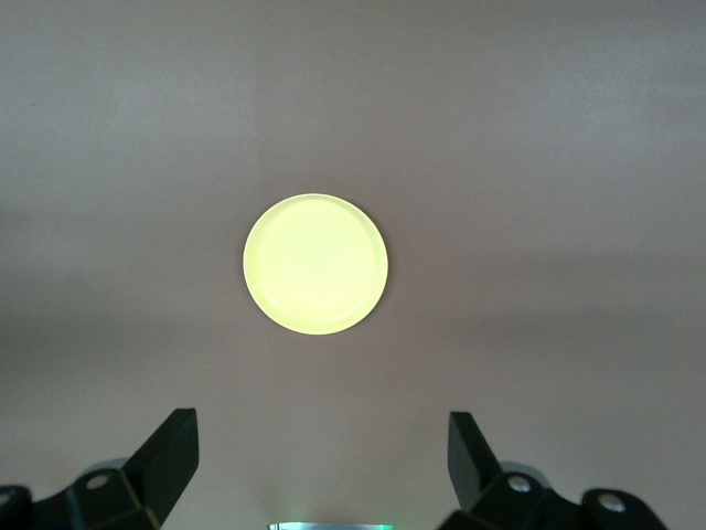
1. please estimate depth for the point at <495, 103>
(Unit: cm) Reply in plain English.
From the viewpoint of this photo, the point at <495, 103> is 51 cm away.
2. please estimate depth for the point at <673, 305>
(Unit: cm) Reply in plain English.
From the viewpoint of this photo, the point at <673, 305> is 56 cm away.
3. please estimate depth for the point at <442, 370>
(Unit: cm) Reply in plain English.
From the viewpoint of this photo, the point at <442, 370> is 60 cm away.
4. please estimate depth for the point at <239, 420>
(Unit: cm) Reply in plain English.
From the viewpoint of this photo, the point at <239, 420> is 62 cm away.
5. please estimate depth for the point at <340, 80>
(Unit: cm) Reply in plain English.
From the viewpoint of this photo, the point at <340, 80> is 51 cm away.
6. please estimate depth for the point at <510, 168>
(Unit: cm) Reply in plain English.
From the viewpoint of this photo, the point at <510, 168> is 53 cm away.
